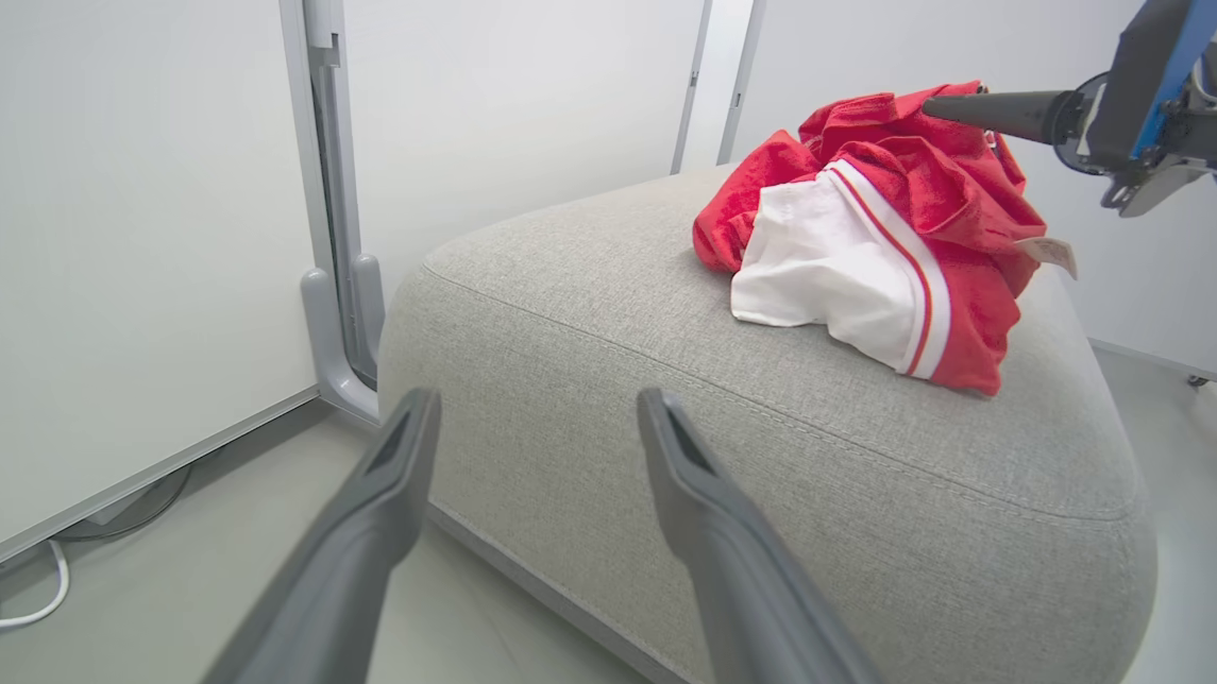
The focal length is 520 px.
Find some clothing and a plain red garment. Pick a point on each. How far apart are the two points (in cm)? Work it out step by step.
Clothing: at (866, 221), depth ≈ 30.2 cm
Plain red garment: at (951, 184), depth ≈ 27.6 cm
Difference in the image plane ≈ 3.6 cm
Depth difference = 30.2 - 27.6 = 2.6 cm
Distance = √(difference in the image plane² + depth difference²) = √(3.6² + 2.6²) = 4.4 cm
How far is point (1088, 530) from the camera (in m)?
0.235
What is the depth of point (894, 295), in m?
0.279
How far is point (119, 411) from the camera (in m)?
0.510
